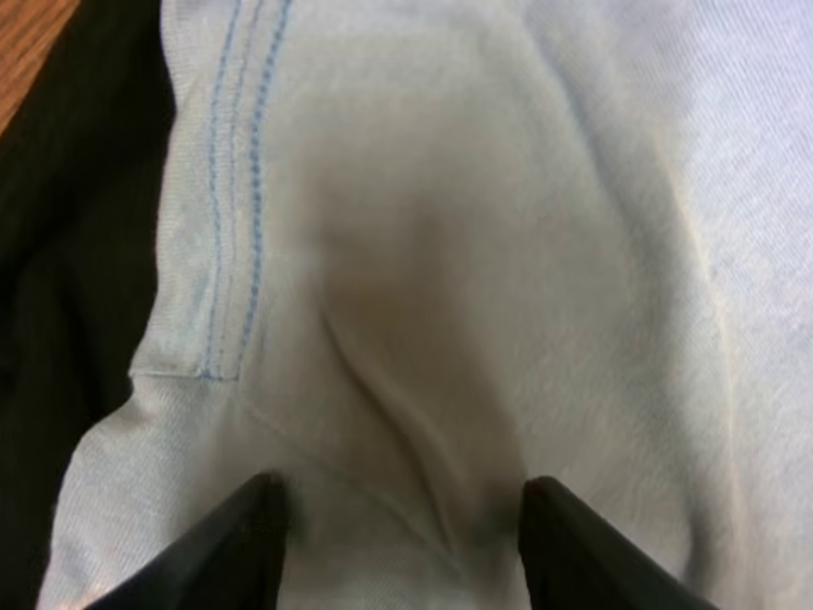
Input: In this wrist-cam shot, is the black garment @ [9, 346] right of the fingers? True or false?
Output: false
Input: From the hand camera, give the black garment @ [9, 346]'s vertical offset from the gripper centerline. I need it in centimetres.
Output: up 2.1 centimeters
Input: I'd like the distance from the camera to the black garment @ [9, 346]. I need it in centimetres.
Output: 10.3 centimeters
